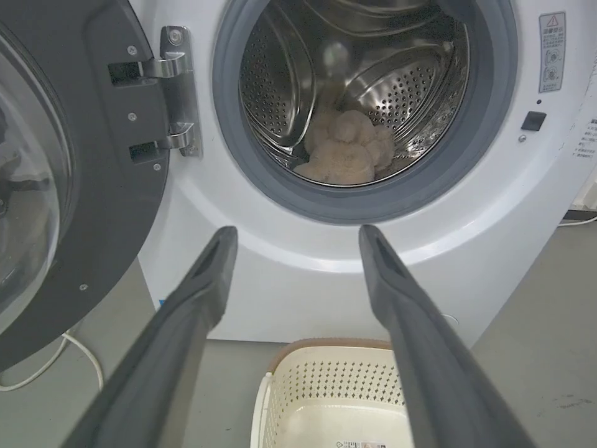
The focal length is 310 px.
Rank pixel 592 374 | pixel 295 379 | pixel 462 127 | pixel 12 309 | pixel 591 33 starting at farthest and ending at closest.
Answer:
1. pixel 592 374
2. pixel 295 379
3. pixel 462 127
4. pixel 591 33
5. pixel 12 309

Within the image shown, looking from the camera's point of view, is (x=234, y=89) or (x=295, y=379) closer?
(x=234, y=89)

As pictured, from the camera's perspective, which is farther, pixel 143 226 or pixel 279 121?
pixel 279 121

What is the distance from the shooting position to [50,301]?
1.019 feet

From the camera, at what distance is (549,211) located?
394 mm

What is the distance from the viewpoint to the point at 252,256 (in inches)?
17.94

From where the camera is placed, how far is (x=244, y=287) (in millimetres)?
496

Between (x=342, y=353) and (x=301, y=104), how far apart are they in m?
0.54

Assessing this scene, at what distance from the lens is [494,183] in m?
0.39

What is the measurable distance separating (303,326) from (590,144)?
0.49 m

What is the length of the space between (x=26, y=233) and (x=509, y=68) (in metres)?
0.46

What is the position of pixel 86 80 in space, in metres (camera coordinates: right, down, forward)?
(-0.176, -0.118, 0.245)

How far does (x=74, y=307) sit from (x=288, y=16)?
616mm

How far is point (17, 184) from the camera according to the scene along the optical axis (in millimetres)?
196

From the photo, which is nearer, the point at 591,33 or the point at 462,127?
the point at 591,33

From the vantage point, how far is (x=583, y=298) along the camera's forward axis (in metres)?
0.76

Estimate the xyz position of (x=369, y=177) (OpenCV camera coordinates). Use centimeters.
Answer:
(14.4, -9.7, 62.7)

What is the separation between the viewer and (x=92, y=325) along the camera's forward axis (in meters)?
0.63

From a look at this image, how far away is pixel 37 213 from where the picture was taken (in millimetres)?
206

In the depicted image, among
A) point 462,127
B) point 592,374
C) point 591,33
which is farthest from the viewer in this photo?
point 592,374

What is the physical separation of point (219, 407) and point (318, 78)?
68.5cm

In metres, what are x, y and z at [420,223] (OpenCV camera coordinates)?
(0.173, -0.001, 0.436)

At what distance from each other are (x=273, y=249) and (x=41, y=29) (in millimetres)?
344
